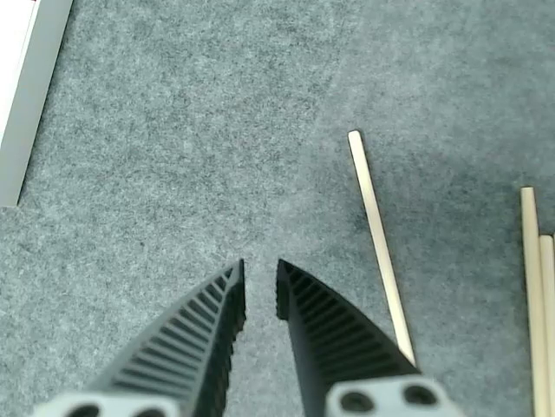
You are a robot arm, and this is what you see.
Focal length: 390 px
[request] I want the depth gap: how far behind point [430, 69] is point [62, 28], in cm? Leave out the unit.
[reply] 3.1
[request] What's the distance to point [342, 272] from the camera position, in cm? Leave out the unit.
[reply] 19.4
[request] please estimate depth for point [210, 201]
I need it in cm. Leave out the unit.
[reply] 20.6
[request] Checking: how far is point [521, 195] from my camera right now, in cm? Leave out the unit.
[reply] 18.0
[request] Can you tell how far point [365, 347] is from the camera, in cm? Leave out the unit.
[reply] 9.0
